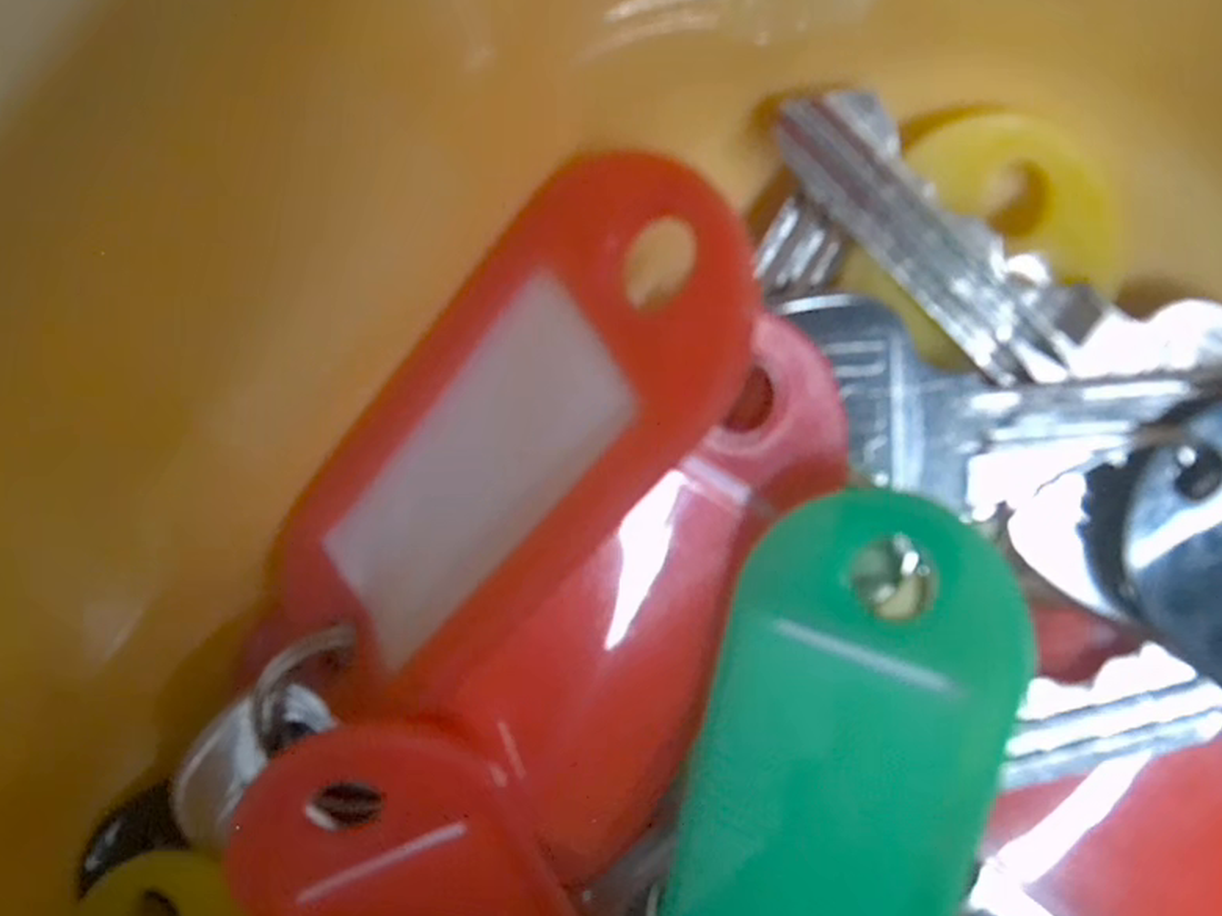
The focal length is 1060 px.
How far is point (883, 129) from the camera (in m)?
0.085
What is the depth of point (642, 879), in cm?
9.0
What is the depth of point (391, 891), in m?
0.084
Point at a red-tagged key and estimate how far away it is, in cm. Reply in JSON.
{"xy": [576, 367], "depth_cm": 7.9}
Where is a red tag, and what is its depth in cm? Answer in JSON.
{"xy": [1214, 883], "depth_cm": 9.0}
